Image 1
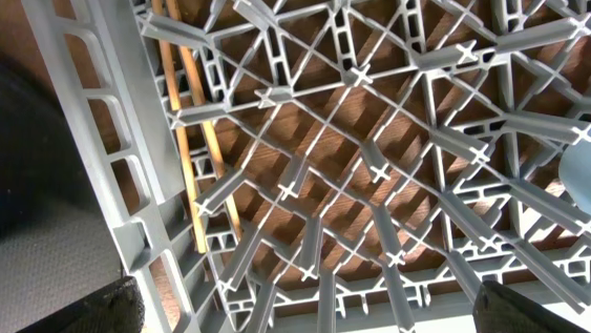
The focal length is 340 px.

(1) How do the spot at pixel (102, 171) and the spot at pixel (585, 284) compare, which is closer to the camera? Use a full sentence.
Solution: The nearer to the camera, of the spot at pixel (102, 171) and the spot at pixel (585, 284), is the spot at pixel (102, 171).
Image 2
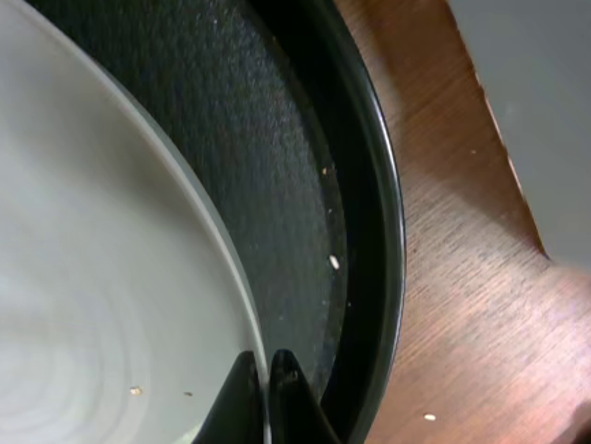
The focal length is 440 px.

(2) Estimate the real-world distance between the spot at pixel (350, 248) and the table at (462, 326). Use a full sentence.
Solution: Measured point to point, the spot at pixel (350, 248) and the table at (462, 326) are 8.3cm apart.
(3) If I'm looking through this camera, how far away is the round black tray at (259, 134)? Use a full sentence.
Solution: The distance between the lens and the round black tray at (259, 134) is 16.5cm.
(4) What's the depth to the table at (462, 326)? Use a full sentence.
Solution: The distance between the camera and the table at (462, 326) comes out to 22.9cm.
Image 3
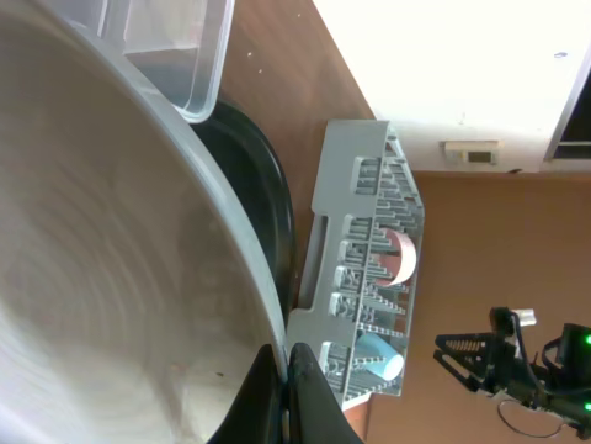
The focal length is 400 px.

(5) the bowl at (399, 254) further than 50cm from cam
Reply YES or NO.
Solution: YES
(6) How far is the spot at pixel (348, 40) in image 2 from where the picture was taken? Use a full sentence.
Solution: The distance between the camera and the spot at pixel (348, 40) in image 2 comes out to 15.3cm.
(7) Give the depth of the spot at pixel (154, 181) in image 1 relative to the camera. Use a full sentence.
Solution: The distance between the lens and the spot at pixel (154, 181) in image 1 is 24.3cm.
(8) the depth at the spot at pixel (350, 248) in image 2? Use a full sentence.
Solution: The distance from the camera to the spot at pixel (350, 248) in image 2 is 19.1cm.
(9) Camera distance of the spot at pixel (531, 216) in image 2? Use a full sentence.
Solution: Along the camera's viewing axis, the spot at pixel (531, 216) in image 2 is 22.2cm out.
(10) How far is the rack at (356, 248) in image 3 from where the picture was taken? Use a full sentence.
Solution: The range from the camera to the rack at (356, 248) in image 3 is 60.0cm.
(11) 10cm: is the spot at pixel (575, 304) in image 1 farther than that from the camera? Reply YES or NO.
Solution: YES
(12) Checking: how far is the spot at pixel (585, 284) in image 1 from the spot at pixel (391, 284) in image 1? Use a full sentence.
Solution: The distance from the spot at pixel (585, 284) in image 1 to the spot at pixel (391, 284) in image 1 is 16.3cm.
